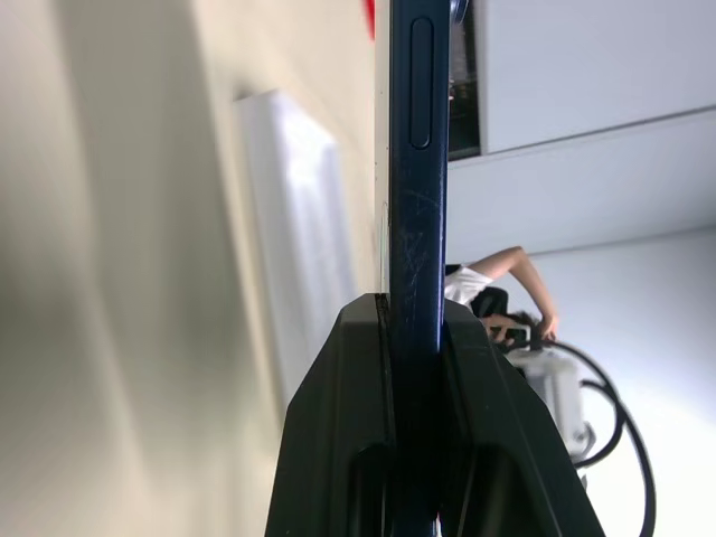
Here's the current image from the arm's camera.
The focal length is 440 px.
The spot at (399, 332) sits 2.8 in from the camera.
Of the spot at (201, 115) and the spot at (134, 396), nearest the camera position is the spot at (134, 396).
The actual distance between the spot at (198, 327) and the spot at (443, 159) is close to 5.0 in.
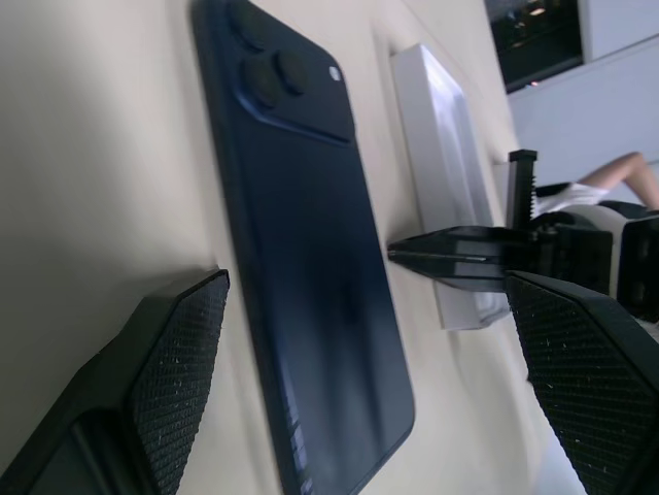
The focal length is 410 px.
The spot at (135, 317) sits 2.8 in from the camera.
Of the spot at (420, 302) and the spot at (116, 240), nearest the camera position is the spot at (116, 240).
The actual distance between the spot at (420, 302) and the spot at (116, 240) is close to 6.1 in.
